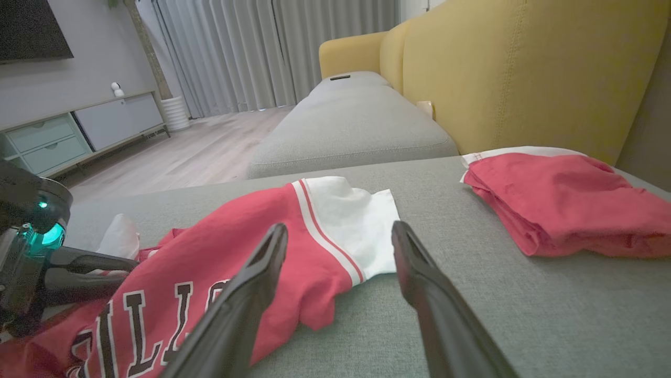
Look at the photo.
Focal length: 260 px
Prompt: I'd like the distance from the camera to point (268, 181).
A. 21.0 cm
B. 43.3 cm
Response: B. 43.3 cm

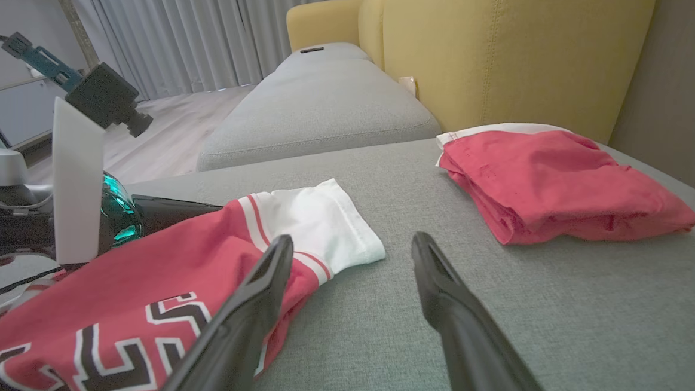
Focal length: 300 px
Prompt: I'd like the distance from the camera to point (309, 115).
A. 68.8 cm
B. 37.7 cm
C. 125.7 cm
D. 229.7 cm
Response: A. 68.8 cm

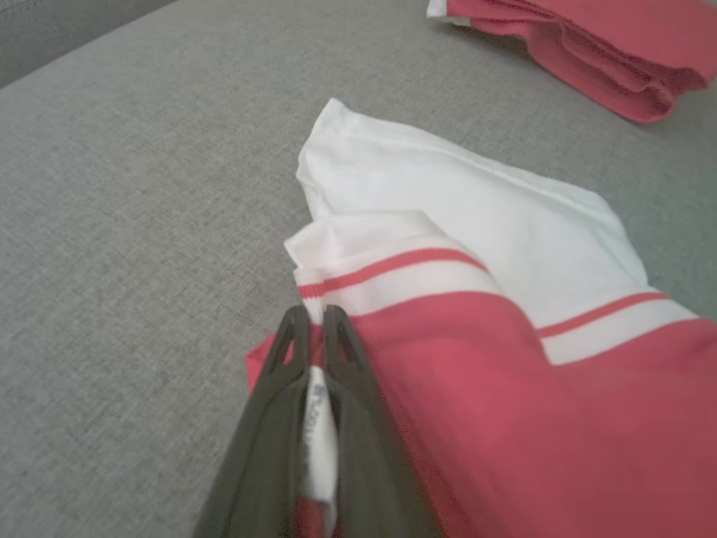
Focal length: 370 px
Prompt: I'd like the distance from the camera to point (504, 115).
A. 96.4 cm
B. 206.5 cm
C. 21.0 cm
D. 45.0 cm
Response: C. 21.0 cm

